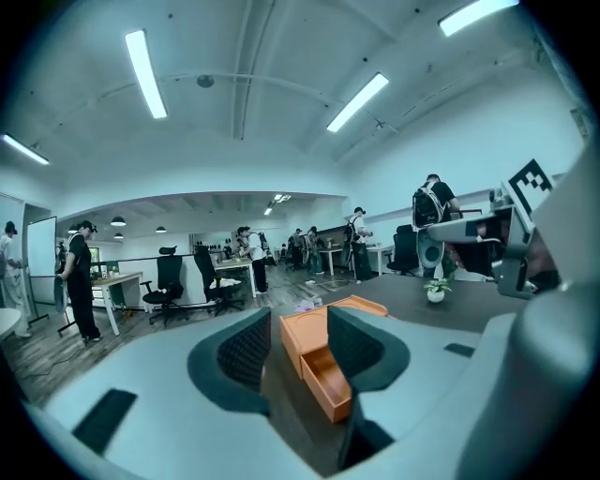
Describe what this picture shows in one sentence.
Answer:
A wide fisheye view from a gripper shows an orange box with an open drawer on a dark table, with several people standing at desks in a large room behind it.
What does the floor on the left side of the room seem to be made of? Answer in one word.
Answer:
Wood
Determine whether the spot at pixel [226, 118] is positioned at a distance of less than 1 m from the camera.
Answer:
No
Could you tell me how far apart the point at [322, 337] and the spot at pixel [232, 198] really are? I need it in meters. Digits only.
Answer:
5.14
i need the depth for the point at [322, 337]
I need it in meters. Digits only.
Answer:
0.26
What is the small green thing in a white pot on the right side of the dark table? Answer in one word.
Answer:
Plant
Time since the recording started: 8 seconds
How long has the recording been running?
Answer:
8 seconds
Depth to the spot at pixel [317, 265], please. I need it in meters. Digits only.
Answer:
4.37
